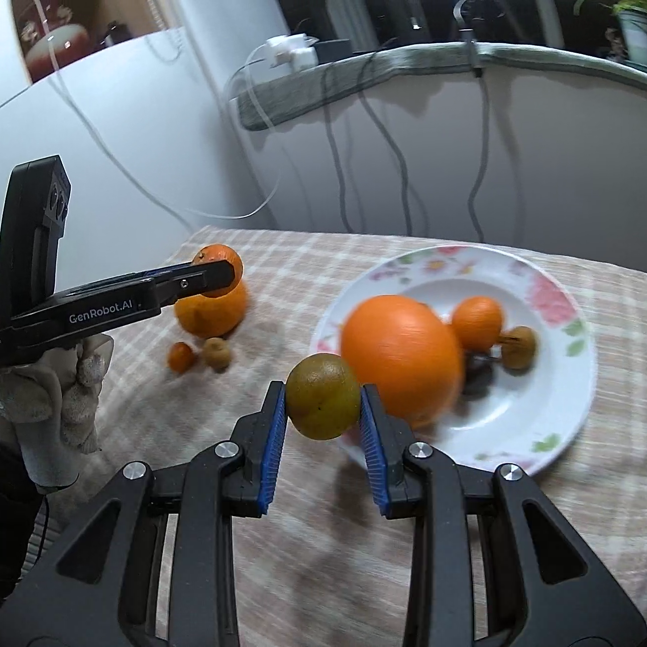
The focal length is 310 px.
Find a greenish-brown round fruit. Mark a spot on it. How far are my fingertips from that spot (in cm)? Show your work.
Where the fingertips would meet: at (322, 399), depth ~ 12.9 cm
Greenish-brown round fruit: at (321, 391), depth ~ 10.7 cm
Ahead = object depth - fingertip depth = 10.7 - 12.9 = -2.2 cm
Right of the fingertips ~ 0.0 cm
Down from the fingertips ~ -0.9 cm
Total distance = sqrt(ahead**2 + right**2 + down**2) = sqrt((-2.2)**2 + 0.0**2 + (-0.9)**2) = 2.4 cm
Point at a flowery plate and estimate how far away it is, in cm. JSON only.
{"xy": [528, 418], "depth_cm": 13.1}
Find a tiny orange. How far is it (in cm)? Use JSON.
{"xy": [479, 317], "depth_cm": 16.5}
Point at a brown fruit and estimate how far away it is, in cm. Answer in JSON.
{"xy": [517, 342], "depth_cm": 15.3}
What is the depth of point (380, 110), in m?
0.367
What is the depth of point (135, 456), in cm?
20.6
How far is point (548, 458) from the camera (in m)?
0.100
